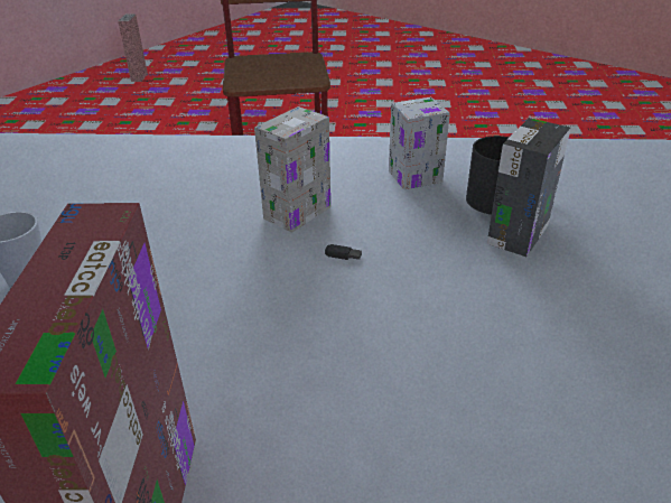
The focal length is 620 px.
The cup at (x=14, y=249) and the spot at pixel (x=395, y=123) are 0.59 metres apart.
The plug at (x=342, y=252) sits 0.88 metres from the camera.
In the comparison between the cup at (x=14, y=249) and the spot at pixel (x=86, y=410), the closer to the camera is the spot at pixel (x=86, y=410).
From the lens, the spot at pixel (x=333, y=142) is about 1.18 metres away.
The box at (x=527, y=185) appears at a camera distance of 0.83 metres.
From the lens, the spot at pixel (x=266, y=229) is about 0.95 metres away.
In camera coordinates, the spot at pixel (x=309, y=155) has a depth of 0.90 metres.
Out of the spot at pixel (x=114, y=466) and the spot at pixel (x=255, y=170), the one further from the camera is the spot at pixel (x=255, y=170).
